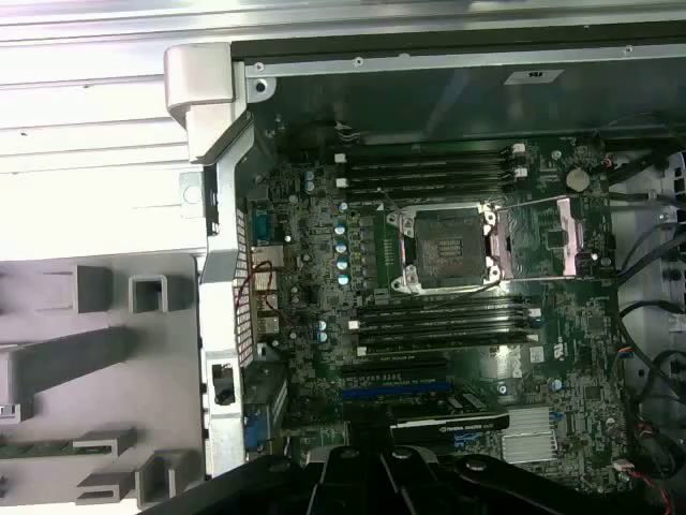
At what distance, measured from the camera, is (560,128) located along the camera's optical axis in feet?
1.15

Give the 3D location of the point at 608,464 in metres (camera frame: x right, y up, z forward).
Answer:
(0.226, -0.172, 0.357)

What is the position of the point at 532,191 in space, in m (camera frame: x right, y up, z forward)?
(0.163, 0.061, 0.364)

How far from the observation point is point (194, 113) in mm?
211

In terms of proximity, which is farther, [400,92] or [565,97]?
[565,97]

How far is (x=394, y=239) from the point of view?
360mm

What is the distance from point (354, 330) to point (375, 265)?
0.06 meters

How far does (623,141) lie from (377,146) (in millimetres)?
227

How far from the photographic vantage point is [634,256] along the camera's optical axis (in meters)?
0.38

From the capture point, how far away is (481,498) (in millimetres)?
104

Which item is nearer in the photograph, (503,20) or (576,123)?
(576,123)

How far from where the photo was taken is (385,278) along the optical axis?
0.36 meters

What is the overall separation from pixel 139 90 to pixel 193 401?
0.28 metres

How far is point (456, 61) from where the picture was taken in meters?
0.21

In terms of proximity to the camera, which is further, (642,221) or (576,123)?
(642,221)

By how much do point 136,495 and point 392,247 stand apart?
0.918 feet

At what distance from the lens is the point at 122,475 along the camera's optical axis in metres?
0.35

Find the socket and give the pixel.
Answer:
[445, 252]
